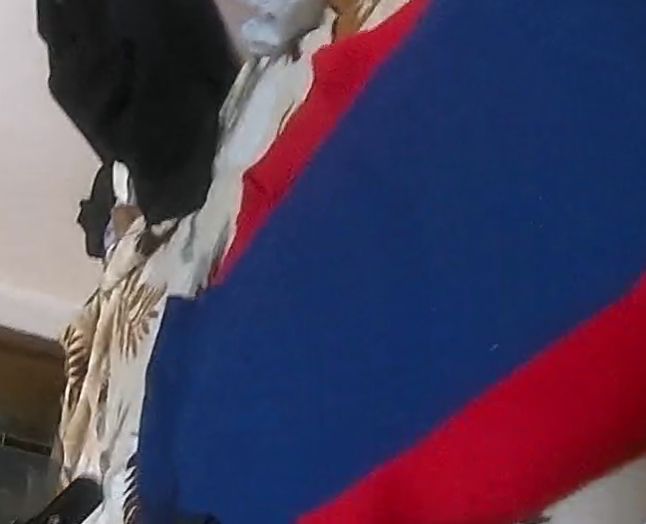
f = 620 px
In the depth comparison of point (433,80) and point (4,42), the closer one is point (433,80).
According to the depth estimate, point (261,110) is 53 cm from the camera.
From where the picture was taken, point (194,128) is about 64 cm away.
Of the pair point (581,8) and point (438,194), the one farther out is point (438,194).
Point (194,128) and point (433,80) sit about 46 cm from each other.
